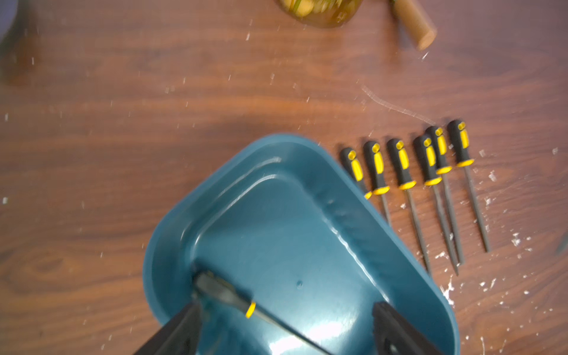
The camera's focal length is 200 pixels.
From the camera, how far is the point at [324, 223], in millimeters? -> 228 mm
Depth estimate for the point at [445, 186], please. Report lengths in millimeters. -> 278 mm
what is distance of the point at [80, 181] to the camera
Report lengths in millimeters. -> 183 mm
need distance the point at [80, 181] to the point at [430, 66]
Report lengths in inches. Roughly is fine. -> 18 in
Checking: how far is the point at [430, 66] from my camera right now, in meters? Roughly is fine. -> 0.31 m
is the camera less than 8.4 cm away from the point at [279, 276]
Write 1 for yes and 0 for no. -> 0
